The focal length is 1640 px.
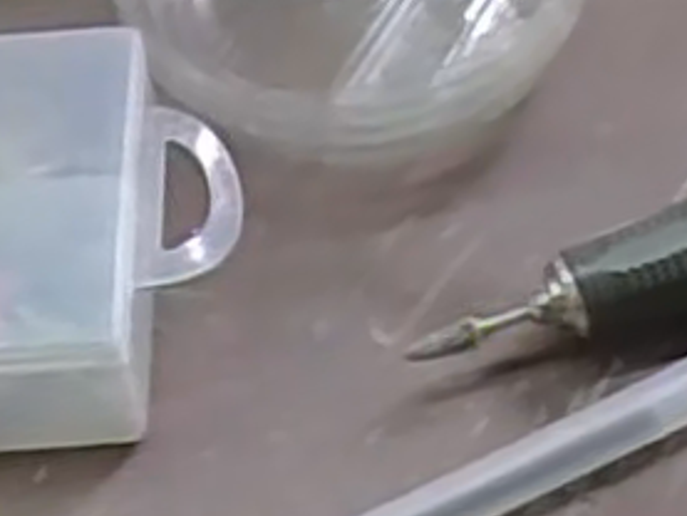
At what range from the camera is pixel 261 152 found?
1.032 feet

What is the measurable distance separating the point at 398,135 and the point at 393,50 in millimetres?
18

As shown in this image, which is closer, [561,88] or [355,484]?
[355,484]

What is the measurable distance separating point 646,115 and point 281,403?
3.67 inches

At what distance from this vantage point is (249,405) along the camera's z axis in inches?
11.28

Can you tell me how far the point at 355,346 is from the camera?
0.962 feet

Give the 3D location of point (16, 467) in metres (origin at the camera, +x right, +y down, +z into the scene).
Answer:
(-0.056, 0.036, 0.283)

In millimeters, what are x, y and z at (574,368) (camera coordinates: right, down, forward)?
(40, 19, 286)

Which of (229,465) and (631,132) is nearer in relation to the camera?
(229,465)

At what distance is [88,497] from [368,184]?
0.258 ft

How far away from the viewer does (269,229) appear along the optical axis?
0.308m

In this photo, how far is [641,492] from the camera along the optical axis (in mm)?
272

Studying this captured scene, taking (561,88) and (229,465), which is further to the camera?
(561,88)

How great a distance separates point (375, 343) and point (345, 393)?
0.011 m

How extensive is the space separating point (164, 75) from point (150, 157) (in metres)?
0.038

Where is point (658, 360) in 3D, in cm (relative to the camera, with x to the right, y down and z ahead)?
(5.5, 1.8, 28.8)

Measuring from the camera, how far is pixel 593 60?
0.327 metres

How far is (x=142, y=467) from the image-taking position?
0.923ft

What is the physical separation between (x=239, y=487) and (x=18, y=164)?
0.224ft

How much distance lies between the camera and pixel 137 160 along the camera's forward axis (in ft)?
0.933

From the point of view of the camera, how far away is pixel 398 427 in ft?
0.926
